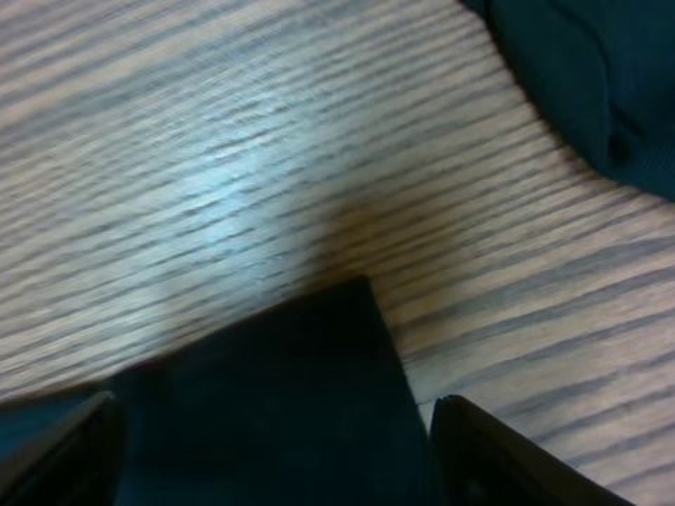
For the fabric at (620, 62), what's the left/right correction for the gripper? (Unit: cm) Right by 7.8 centimetres.
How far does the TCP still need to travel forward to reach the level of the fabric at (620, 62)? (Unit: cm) 4.1 centimetres.
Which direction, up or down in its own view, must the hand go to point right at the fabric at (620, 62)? Up.
